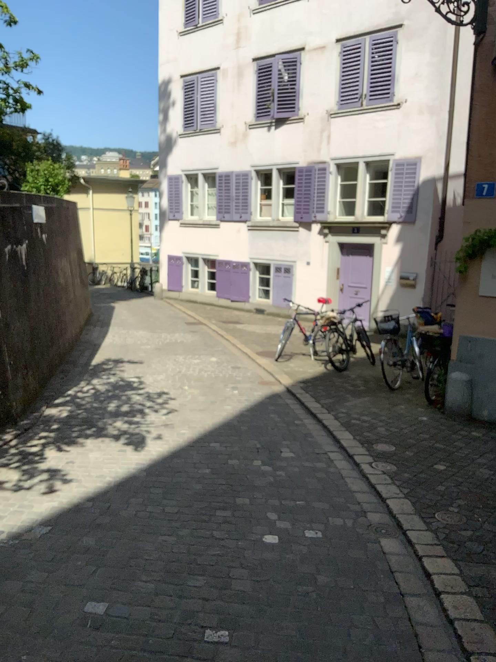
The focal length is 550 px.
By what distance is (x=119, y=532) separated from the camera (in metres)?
3.14

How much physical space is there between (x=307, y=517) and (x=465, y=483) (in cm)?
140

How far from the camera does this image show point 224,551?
3.00 meters

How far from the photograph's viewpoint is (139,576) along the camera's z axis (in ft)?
8.83

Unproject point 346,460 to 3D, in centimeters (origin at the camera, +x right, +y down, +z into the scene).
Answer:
(82, 110, 464)

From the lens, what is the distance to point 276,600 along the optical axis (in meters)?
2.57

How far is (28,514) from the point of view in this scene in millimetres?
3328

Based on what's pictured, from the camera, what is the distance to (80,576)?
266 centimetres

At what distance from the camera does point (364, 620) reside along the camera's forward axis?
2.46 metres

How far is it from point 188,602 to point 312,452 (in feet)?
8.09

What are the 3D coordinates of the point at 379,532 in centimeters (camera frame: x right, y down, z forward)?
(79, 123, 333)

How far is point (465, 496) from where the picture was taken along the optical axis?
390 centimetres

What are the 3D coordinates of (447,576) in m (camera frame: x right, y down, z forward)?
(1.01, 1.26, 2.82)

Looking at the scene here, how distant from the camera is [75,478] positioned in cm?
397
